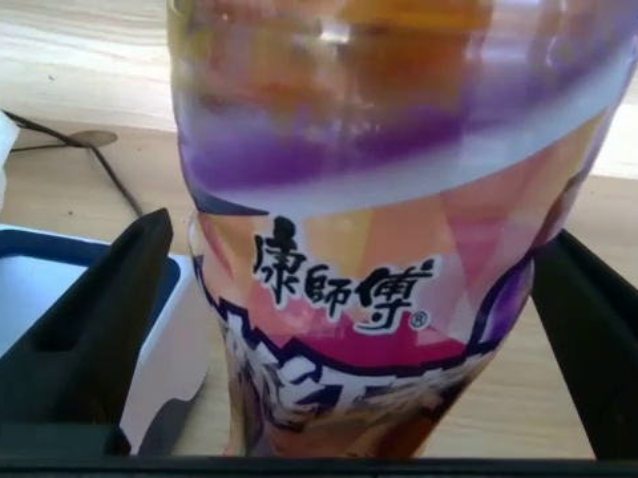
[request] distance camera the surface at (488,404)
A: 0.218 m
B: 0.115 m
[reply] A
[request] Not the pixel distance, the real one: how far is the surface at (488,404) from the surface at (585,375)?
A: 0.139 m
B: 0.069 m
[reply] A
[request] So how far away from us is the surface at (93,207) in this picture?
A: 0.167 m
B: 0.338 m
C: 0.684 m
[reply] B
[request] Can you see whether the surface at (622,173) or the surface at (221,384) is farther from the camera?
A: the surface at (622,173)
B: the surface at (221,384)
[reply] A
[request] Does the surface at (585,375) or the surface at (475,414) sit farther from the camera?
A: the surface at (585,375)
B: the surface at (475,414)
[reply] B
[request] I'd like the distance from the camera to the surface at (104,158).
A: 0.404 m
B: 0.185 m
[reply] A
